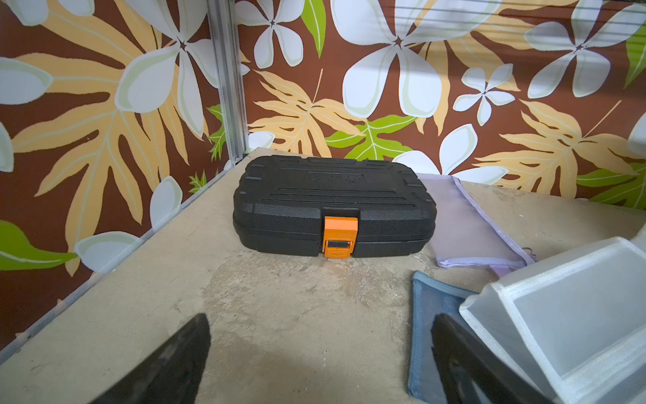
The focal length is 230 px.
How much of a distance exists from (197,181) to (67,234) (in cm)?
20.6

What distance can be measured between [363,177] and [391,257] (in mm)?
101

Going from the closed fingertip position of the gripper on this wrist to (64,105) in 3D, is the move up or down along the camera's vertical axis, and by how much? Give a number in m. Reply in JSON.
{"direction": "up", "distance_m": 0.138}

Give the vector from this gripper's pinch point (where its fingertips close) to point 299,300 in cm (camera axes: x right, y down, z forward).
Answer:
(-2.3, 4.4, 13.3)

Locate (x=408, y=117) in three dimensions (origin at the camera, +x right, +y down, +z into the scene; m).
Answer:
(0.173, -0.152, 0.448)

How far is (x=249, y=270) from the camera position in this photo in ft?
0.825

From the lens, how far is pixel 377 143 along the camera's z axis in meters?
0.485

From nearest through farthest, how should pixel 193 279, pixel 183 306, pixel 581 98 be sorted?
1. pixel 183 306
2. pixel 193 279
3. pixel 581 98

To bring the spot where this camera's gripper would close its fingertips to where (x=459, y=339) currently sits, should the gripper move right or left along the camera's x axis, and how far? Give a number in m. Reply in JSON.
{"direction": "right", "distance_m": 0.048}

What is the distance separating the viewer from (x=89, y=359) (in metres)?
0.177

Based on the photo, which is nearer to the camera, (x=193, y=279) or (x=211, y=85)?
(x=193, y=279)

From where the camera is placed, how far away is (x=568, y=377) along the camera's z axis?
156 mm

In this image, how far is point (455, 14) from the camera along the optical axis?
1.173ft

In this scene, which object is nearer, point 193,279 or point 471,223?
point 193,279

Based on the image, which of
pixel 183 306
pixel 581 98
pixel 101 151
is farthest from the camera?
pixel 581 98

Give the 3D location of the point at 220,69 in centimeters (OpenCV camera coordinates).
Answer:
(-19.5, -23.6, 43.7)

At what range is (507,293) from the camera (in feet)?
0.592

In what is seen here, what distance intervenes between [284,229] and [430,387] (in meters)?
0.177

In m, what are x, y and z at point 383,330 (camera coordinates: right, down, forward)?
(0.057, 0.113, 0.209)

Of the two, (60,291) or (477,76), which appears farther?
(477,76)

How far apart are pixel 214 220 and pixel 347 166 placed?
19.8cm

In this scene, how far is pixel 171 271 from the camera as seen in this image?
24.5 cm

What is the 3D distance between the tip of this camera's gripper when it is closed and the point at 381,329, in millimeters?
141

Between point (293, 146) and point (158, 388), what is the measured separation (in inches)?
19.30

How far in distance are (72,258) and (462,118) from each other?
2.004 ft

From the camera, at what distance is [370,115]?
460 mm

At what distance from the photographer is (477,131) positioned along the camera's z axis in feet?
1.425
